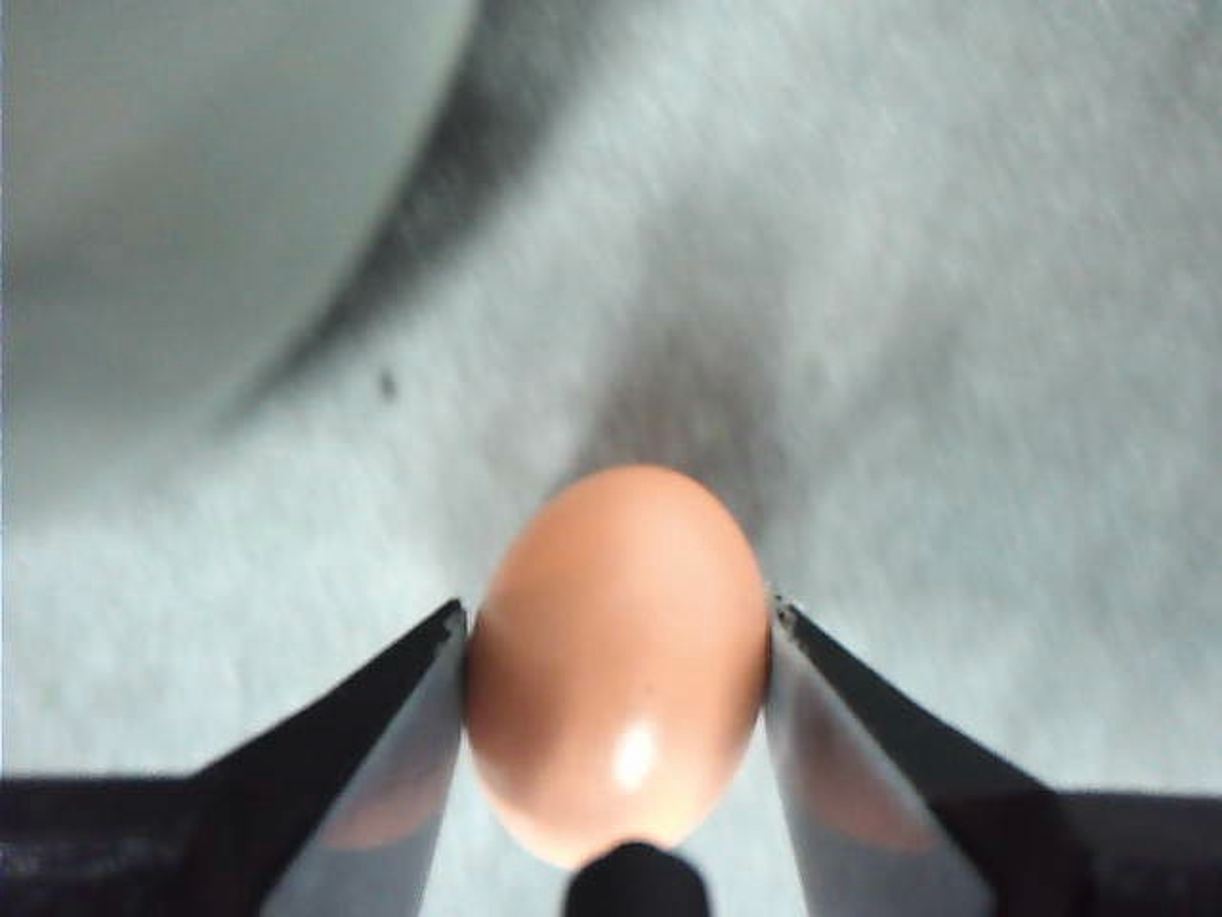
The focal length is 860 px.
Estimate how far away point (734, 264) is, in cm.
13.5
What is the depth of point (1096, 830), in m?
0.057
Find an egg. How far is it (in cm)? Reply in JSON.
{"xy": [617, 650], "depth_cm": 10.5}
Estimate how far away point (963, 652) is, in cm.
13.9
